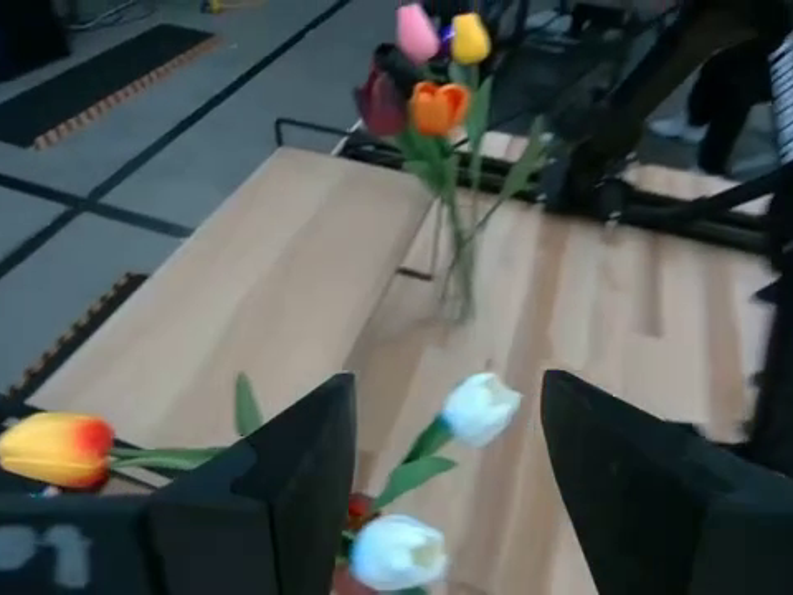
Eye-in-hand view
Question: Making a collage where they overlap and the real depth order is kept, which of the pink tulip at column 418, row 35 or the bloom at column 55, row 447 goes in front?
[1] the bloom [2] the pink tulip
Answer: 1

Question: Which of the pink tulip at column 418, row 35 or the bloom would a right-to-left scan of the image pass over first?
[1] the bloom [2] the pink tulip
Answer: 2

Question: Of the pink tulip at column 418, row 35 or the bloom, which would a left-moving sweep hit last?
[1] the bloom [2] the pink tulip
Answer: 1

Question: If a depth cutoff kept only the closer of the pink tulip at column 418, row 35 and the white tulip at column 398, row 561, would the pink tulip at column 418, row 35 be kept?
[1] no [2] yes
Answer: 1

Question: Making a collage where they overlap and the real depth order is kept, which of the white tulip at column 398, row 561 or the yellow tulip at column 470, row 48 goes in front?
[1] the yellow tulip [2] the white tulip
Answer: 2

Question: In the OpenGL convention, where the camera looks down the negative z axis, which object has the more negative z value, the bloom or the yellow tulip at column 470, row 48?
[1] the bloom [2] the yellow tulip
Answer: 2

